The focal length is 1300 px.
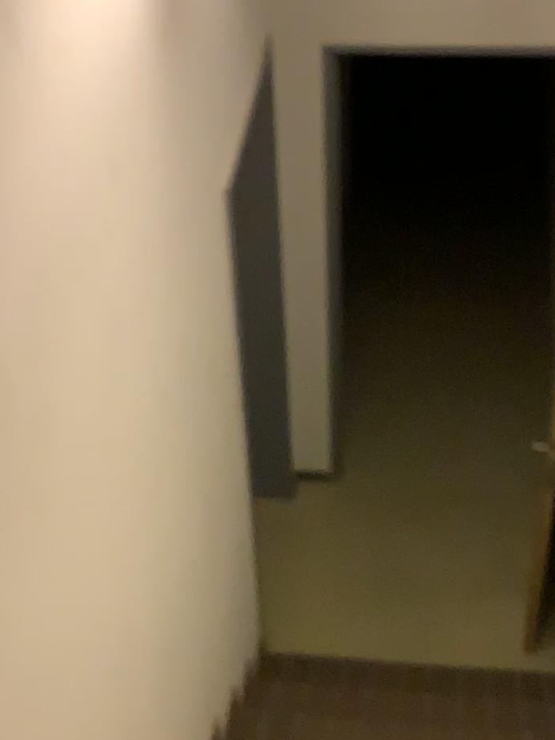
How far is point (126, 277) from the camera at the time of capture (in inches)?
102

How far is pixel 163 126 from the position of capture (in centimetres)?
284

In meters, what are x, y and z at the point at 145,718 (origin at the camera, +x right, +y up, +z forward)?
(-0.30, -0.78, 2.87)

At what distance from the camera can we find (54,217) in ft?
7.04

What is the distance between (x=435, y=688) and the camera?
4.41 meters

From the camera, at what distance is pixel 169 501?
3.00 metres

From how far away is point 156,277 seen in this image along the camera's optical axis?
284 centimetres

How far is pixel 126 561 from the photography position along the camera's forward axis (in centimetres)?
263

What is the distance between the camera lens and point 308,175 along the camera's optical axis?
15.8 feet

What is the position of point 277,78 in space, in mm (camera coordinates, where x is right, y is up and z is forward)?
(3, 1012, 4648)

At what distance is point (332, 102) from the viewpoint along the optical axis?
4.88 meters
